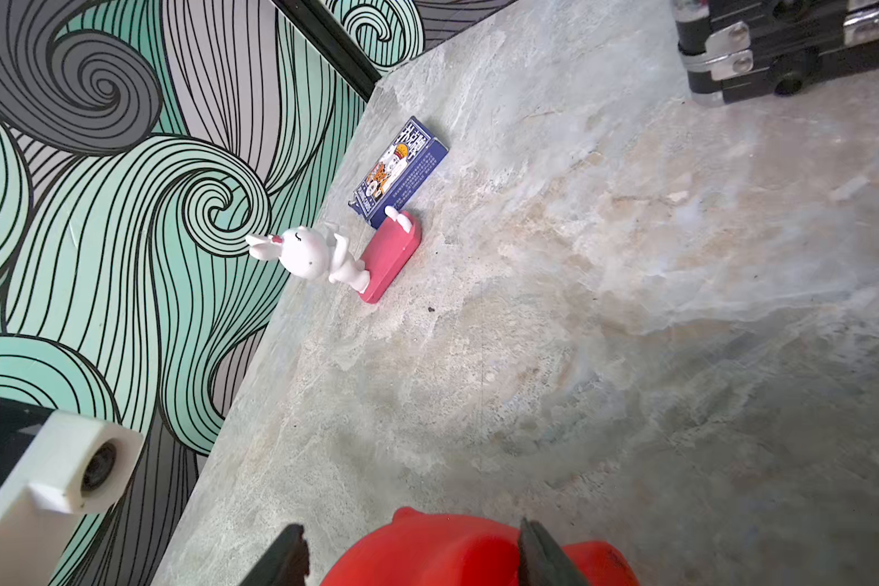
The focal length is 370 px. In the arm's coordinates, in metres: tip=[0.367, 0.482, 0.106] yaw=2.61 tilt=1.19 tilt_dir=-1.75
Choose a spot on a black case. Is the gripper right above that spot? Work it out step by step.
Black case: pixel (757, 47)
Spot straight below the gripper: (557, 566)
Gap right in the image ≈ 0.133 m
Gap up in the image ≈ 0.158 m
Image right, in the arm's axes = (cos(yaw), sin(yaw)) = (cos(2.61), sin(2.61)) = (-0.862, 0.507)
Image up, in the arm's axes = (-sin(yaw), cos(yaw)) = (-0.507, -0.862)
Move = gap right · image right + gap up · image up = 0.133 · (-0.862, 0.507) + 0.158 · (-0.507, -0.862) = (-0.195, -0.069) m
Goal = tip + move = (0.367, 0.482) + (-0.195, -0.069) = (0.172, 0.413) m
Length of the move = √((-0.195)² + (-0.069)²) = 0.207 m
Lined up (within 0.02 m)? 0.207 ≥ 0.02, so no
